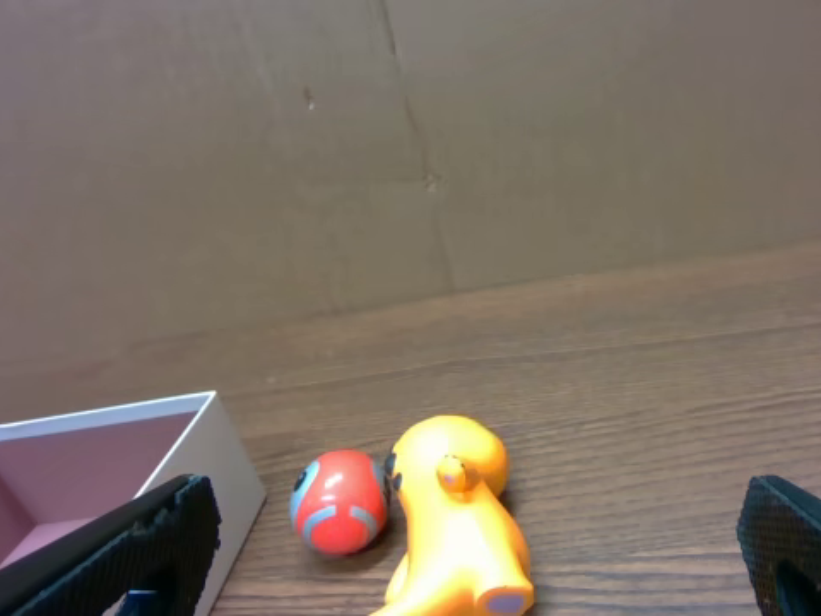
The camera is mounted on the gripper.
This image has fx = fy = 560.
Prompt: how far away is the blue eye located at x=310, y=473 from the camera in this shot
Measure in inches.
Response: 12.6 in

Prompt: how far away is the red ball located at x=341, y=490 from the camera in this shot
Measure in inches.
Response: 12.2 in

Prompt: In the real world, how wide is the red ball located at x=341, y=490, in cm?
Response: 5.4 cm

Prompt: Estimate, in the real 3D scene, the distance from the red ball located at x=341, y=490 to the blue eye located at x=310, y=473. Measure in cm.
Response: 2.3 cm

